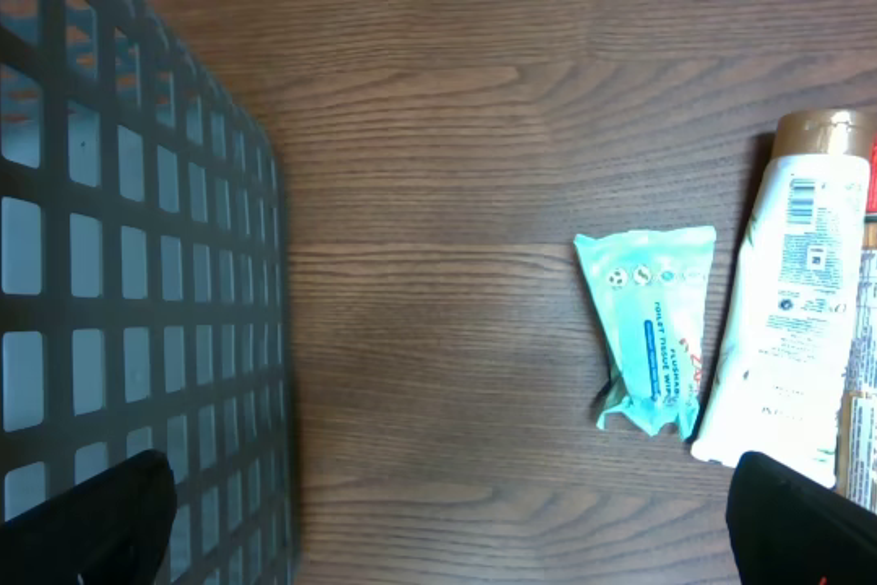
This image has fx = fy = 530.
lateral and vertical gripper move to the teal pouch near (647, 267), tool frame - Right by 12.5 centimetres / down by 5.4 centimetres
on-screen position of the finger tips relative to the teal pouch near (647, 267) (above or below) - Below
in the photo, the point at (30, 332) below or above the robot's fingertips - Above
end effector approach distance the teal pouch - 22.4 centimetres
